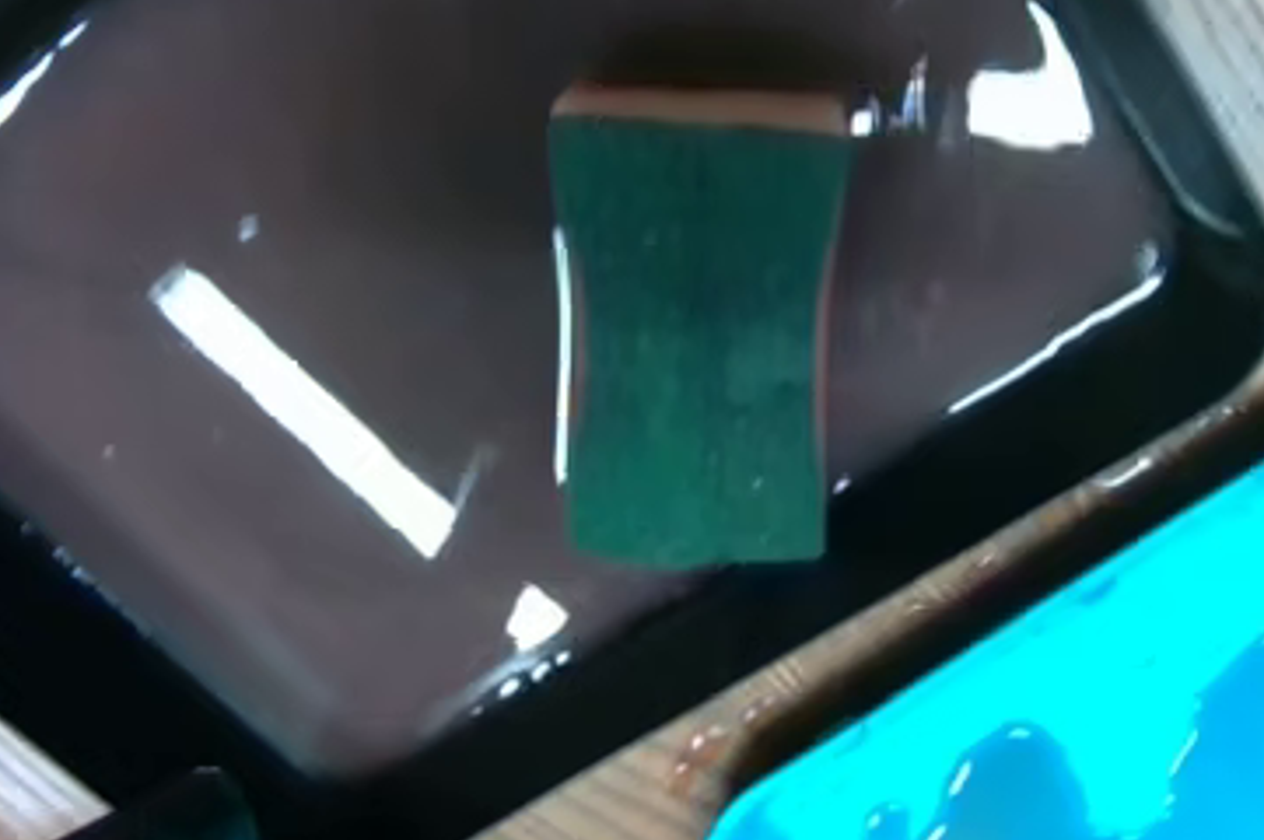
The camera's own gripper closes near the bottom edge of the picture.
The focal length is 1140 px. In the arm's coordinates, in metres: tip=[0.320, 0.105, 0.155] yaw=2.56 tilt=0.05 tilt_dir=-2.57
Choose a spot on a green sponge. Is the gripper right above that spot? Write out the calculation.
Green sponge: pixel (698, 320)
Going straight down, the gripper lands at: (789, 333)
Error right in the image ≈ -0.017 m
Error up in the image ≈ 0.003 m
Image right, in the arm's axes = (cos(yaw), sin(yaw)) = (cos(2.56), sin(2.56)) = (-0.836, 0.549)
Image up, in the arm's axes = (-sin(yaw), cos(yaw)) = (-0.549, -0.836)
Move = error right · image right + error up · image up = -0.017 · (-0.836, 0.549) + 0.003 · (-0.549, -0.836) = (0.013, -0.012) m
New position = tip + move = (0.320, 0.105) + (0.013, -0.012) = (0.333, 0.093) m
Length of the move = √(0.013² + (-0.012)²) = 0.018 m
Lined up (within 0.02 m)? 0.018 < 0.02, so yes
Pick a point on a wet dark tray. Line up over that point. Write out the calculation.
Wet dark tray: pixel (106, 400)
Going straight down, the gripper lands at: (789, 333)
Error right in the image ≈ -0.153 m
Error up in the image ≈ -0.026 m
Image right, in the arm's axes = (cos(yaw), sin(yaw)) = (cos(2.56), sin(2.56)) = (-0.836, 0.549)
Image up, in the arm's axes = (-sin(yaw), cos(yaw)) = (-0.549, -0.836)
Move = error right · image right + error up · image up = -0.153 · (-0.836, 0.549) + (-0.026) · (-0.549, -0.836) = (0.142, -0.062) m
New position = tip + move = (0.320, 0.105) + (0.142, -0.062) = (0.462, 0.043) m
Length of the move = √(0.142² + (-0.062)²) = 0.155 m
Lined up before moving (within 0.02 m)? 0.155 ≥ 0.02, so no
